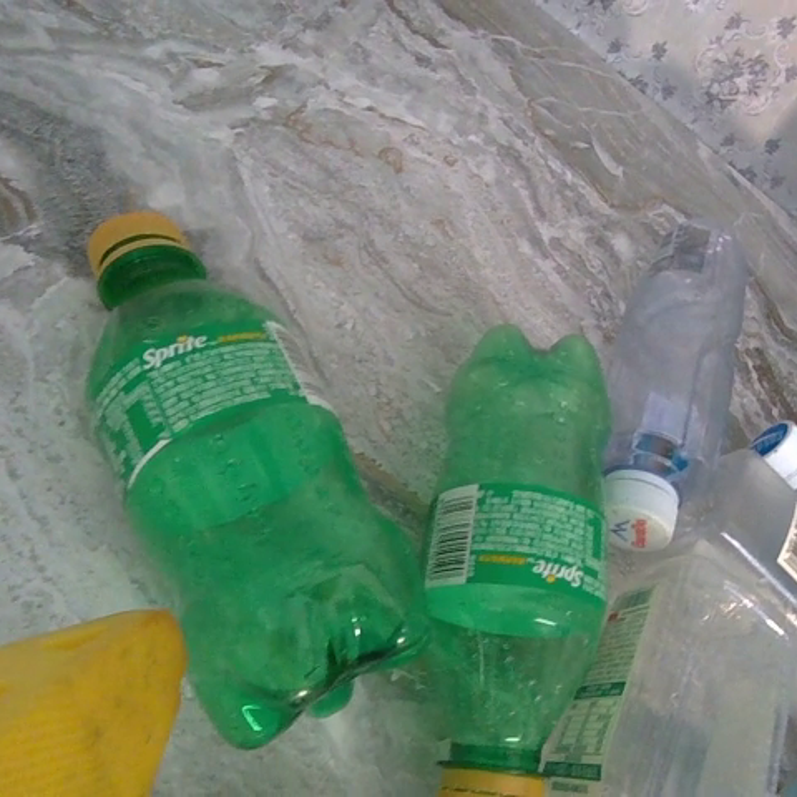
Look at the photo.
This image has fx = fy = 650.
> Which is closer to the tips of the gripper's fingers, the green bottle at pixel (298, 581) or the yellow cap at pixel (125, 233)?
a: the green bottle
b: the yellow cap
a
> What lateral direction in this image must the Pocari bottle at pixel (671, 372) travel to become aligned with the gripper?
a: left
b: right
a
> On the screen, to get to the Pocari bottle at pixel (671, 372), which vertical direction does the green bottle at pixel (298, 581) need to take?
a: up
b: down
a
